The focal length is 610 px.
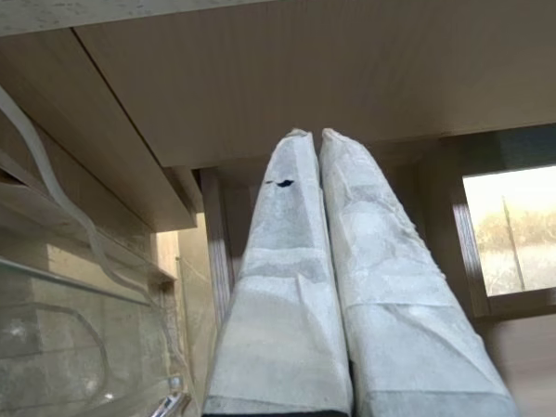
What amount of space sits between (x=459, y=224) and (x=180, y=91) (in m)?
0.392

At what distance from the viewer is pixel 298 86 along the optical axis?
398 mm

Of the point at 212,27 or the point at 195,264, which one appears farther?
the point at 195,264

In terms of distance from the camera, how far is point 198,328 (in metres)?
1.002

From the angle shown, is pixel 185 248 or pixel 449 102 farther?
pixel 185 248

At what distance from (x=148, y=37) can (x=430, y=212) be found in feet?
1.675

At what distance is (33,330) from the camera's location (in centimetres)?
44.9

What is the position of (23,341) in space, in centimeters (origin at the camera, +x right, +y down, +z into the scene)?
(-18.2, 9.5, 42.8)

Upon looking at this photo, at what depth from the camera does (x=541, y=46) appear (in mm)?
389

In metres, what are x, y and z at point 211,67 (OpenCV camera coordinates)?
(-0.040, -0.083, 0.350)

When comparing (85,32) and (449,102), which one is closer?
(85,32)

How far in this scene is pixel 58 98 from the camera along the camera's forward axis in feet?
1.180

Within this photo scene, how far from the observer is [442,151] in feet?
2.217

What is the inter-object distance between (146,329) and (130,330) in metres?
0.090

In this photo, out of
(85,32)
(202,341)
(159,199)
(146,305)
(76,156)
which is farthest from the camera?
(202,341)

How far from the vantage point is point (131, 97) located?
1.229 feet

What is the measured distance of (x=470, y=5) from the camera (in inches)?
12.46

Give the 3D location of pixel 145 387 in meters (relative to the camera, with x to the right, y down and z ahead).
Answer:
(-0.169, 0.226, 0.765)

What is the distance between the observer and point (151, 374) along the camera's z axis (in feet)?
2.678

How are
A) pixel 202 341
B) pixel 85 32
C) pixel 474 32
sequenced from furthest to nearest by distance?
pixel 202 341 > pixel 474 32 > pixel 85 32

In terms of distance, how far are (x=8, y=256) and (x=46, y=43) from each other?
18.2 cm

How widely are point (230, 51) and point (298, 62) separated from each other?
4.7 cm

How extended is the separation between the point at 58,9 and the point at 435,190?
561mm
